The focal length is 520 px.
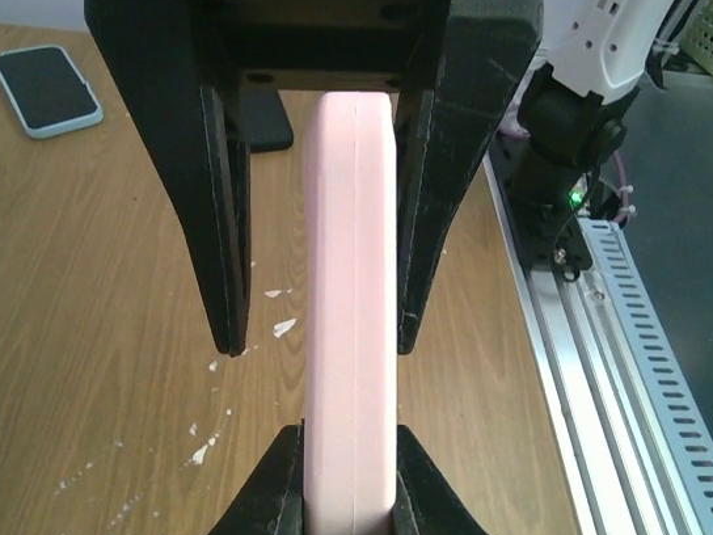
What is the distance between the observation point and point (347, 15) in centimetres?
10.8

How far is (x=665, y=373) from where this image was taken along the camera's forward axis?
1.433ft

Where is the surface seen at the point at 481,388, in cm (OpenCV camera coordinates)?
(9.8, 9.5, 40.4)

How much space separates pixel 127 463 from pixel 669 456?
1.289ft

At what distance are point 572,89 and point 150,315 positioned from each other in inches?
15.10

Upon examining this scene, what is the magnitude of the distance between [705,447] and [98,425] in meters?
0.451

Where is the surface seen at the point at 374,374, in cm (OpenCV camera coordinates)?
(0.2, 1.4, 6.9)

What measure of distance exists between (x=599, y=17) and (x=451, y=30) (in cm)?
35.2

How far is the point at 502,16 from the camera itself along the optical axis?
0.319 feet

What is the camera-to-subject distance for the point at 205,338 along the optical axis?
1.301 ft

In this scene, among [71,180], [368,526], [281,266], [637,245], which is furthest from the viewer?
[637,245]

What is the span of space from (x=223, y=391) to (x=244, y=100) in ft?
1.112

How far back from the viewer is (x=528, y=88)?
0.450 metres

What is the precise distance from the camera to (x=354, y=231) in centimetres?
7.3

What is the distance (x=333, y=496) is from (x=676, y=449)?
1.406 ft

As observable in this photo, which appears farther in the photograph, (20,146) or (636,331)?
(20,146)

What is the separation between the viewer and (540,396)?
408 millimetres

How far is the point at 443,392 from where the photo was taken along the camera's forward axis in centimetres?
39.8

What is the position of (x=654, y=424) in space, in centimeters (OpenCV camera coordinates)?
(23.5, 12.4, 40.6)

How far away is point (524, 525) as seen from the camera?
1.132 ft

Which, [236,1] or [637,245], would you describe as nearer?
[236,1]

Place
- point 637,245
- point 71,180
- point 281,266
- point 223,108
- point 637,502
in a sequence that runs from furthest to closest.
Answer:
1. point 637,245
2. point 71,180
3. point 281,266
4. point 637,502
5. point 223,108

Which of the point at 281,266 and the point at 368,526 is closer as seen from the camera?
the point at 368,526
